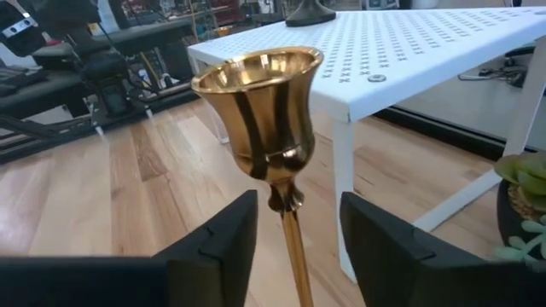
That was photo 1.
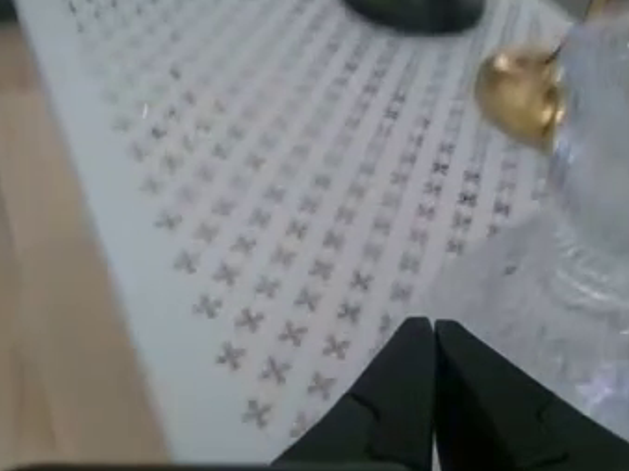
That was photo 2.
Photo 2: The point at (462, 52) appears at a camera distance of 251 mm.
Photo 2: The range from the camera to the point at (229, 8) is 261 mm.
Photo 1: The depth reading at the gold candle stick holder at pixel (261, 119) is 66 mm.
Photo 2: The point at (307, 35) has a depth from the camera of 250 mm.
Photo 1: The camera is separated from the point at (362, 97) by 139 mm.
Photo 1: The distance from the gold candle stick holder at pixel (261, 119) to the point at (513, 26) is 229 mm.
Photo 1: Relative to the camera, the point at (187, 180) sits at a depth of 384 mm.
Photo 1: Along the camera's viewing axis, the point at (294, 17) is 366 mm out.
